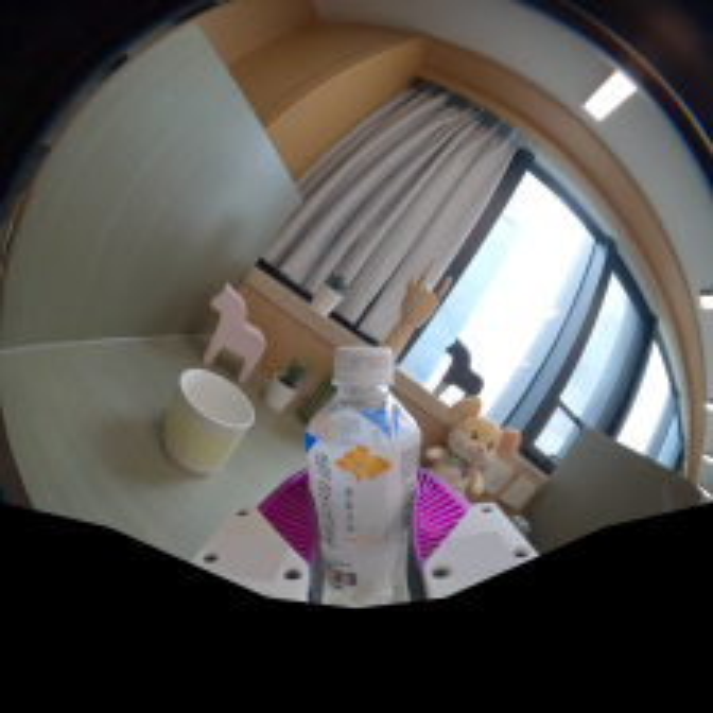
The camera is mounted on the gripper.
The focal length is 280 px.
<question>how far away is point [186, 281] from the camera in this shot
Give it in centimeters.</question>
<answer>41.7 centimetres or so.</answer>
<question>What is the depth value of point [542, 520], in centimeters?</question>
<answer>Close to 51.5 centimetres.</answer>
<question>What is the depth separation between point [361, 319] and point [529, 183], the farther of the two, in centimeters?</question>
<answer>by 18.3 centimetres</answer>
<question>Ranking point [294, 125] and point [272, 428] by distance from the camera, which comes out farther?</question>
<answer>Point [294, 125] is farther.</answer>
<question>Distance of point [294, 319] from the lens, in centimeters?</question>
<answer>Around 61.6 centimetres.</answer>
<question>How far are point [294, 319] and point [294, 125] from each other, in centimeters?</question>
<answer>Approximately 67.4 centimetres.</answer>
